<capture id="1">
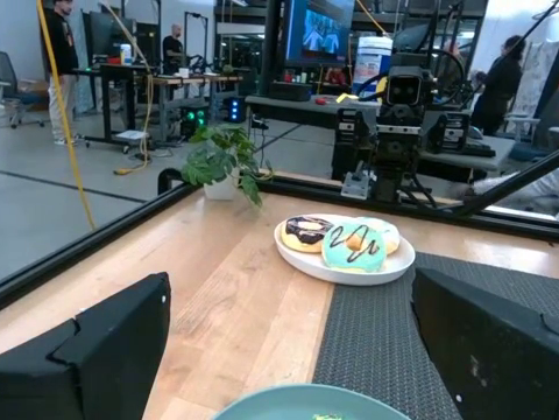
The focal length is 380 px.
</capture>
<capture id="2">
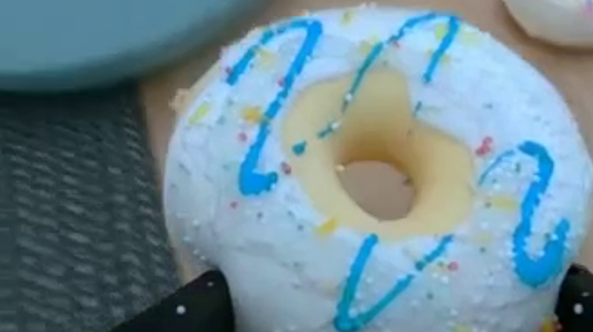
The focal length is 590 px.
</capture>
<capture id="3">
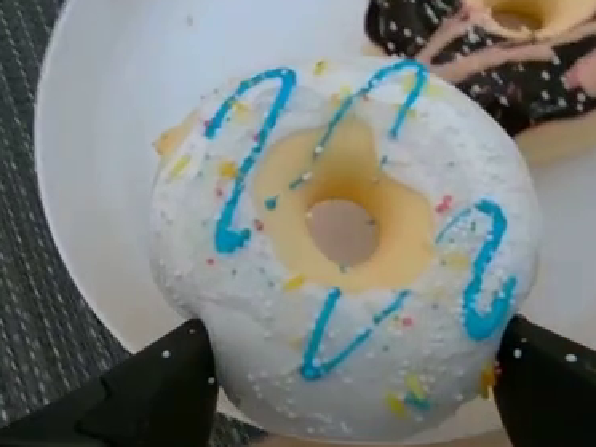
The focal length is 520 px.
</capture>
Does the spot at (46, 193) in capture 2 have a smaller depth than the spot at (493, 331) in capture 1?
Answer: no
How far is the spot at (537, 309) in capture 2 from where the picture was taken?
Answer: 84 mm
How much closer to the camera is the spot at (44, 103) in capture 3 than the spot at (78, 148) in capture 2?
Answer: 33 mm
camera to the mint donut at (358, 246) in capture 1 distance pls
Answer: 492 mm
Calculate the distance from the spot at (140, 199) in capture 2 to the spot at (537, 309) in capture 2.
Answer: 125 mm
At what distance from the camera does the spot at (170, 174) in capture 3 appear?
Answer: 94 mm
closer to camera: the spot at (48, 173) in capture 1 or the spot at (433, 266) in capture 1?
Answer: the spot at (433, 266) in capture 1
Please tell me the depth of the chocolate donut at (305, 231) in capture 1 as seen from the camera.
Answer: 536 mm
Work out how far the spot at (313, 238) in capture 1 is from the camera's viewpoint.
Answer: 526 mm
